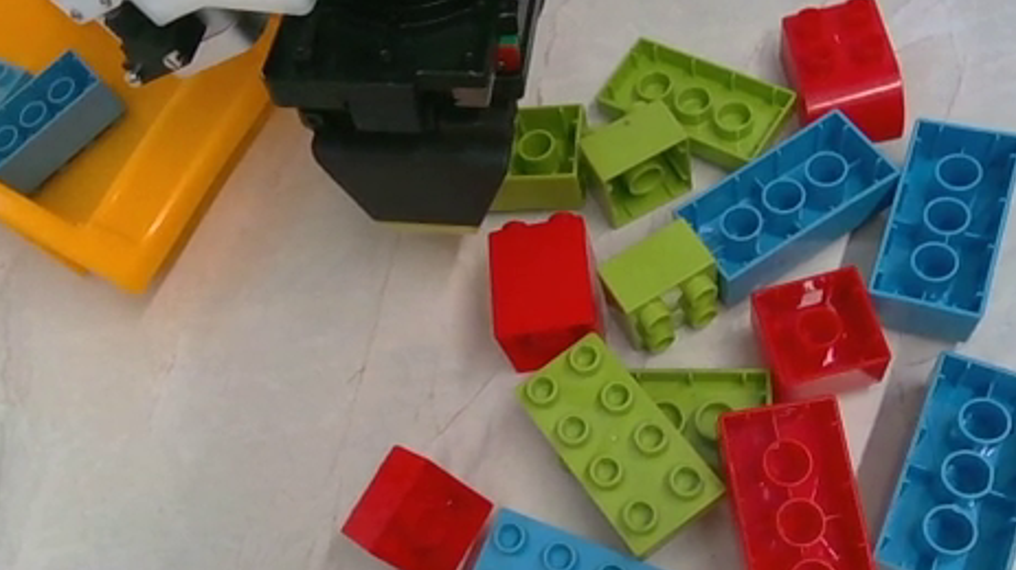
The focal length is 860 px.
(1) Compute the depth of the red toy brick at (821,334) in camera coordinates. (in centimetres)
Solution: 25.2 cm
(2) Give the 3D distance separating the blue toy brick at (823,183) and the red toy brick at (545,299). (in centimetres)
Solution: 10.0 cm
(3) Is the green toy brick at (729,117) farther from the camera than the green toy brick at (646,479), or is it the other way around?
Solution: The green toy brick at (729,117)
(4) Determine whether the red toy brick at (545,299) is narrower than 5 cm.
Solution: Yep
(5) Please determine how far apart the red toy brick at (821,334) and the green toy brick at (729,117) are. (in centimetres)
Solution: 9.6 cm
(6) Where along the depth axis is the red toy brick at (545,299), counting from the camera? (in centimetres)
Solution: 26.8 cm
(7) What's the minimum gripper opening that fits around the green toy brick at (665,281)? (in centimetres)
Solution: 3.4 cm
